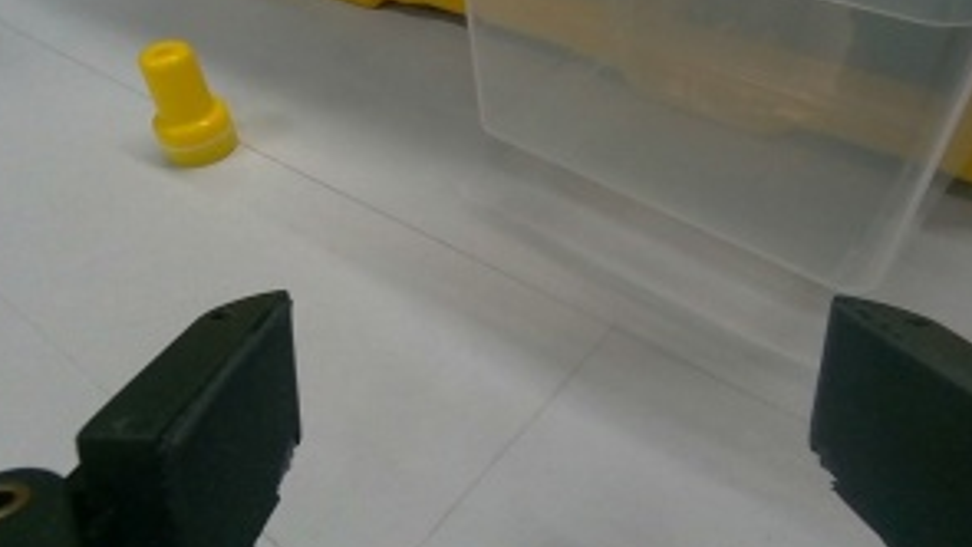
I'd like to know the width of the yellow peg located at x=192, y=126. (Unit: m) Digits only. 0.020
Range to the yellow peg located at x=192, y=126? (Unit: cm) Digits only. 24.1
